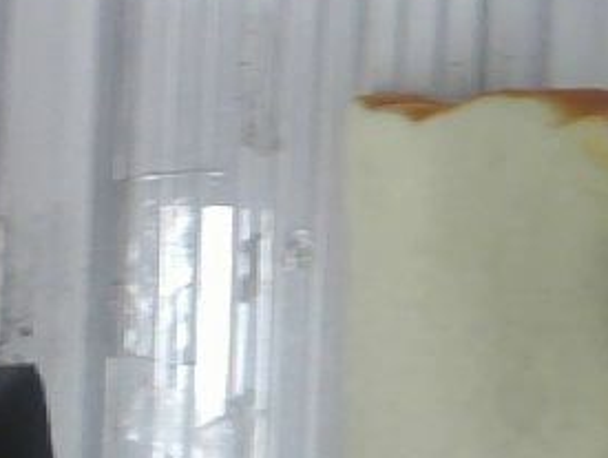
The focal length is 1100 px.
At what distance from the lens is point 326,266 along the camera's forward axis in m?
0.303

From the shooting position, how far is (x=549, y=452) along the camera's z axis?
0.207 meters

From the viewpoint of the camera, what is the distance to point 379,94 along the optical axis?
0.956 feet

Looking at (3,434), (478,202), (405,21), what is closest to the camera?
(3,434)

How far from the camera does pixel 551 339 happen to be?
20.5 cm

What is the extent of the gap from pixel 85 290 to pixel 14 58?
0.223 ft

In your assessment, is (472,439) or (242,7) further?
(242,7)

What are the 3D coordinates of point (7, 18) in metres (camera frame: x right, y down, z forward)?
(-0.083, -0.059, 0.317)

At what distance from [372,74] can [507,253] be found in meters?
0.095

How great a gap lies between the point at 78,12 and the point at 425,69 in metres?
0.099

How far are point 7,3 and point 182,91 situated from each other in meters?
0.056

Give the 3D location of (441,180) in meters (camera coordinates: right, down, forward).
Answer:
(0.030, -0.011, 0.241)

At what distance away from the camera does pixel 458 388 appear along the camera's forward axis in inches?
9.25

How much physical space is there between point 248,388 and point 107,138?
80 millimetres

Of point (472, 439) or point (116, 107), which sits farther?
point (116, 107)

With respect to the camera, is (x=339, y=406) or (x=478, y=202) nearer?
(x=478, y=202)

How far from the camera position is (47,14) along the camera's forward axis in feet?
1.032

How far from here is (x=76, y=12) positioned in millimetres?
313

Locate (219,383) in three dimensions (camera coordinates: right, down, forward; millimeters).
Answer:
(-23, 42, 311)

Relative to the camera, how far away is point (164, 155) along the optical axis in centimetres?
31.0

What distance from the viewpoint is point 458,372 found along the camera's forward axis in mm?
235

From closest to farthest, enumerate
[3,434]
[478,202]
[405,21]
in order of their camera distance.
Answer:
[3,434]
[478,202]
[405,21]

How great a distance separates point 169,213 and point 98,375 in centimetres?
4.9
